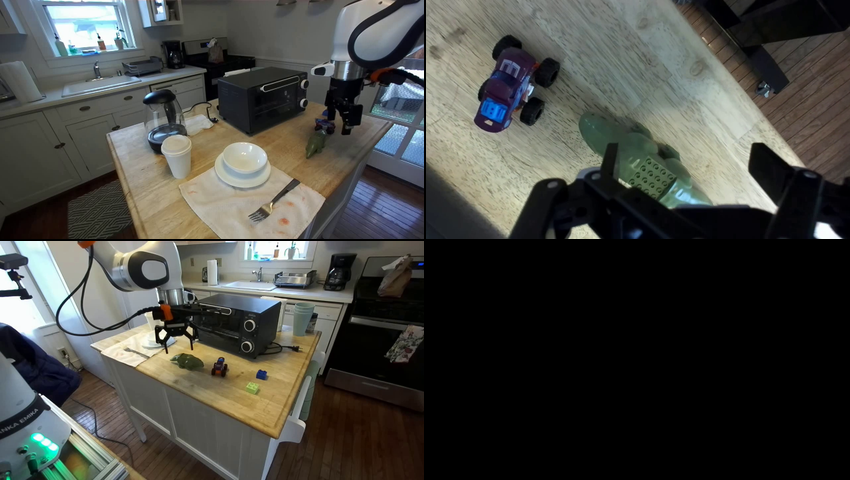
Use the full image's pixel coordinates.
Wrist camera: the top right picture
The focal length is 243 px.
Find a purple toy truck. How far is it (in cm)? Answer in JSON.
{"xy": [504, 86], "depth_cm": 19.6}
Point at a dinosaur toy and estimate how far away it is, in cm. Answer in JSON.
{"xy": [638, 147], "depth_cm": 20.8}
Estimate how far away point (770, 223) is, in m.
0.08
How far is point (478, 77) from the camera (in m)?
0.24
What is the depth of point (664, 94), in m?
0.24
